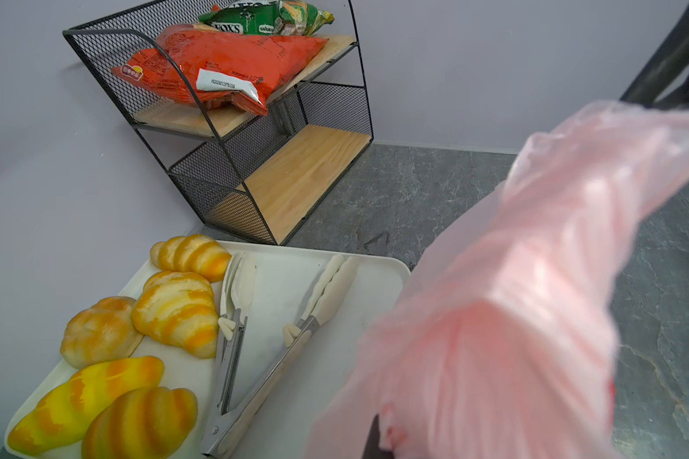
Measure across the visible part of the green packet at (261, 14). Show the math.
Real size ~ 18.6 cm
Edge pixels: (201, 14), (332, 16)
Size in the image = sqrt((332 - 201)**2 + (16 - 14)**2) = 131 px
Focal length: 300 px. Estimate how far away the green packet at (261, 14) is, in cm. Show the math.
Distance = focal length * real size / size in the image = 300 * 18.6 / 131 = 42.6 cm
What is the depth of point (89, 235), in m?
0.380
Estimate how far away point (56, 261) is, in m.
0.354
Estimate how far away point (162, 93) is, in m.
0.314
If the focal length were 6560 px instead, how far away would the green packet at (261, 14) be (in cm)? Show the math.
Distance = focal length * real size / size in the image = 6560 * 18.6 / 131 = 931.4 cm
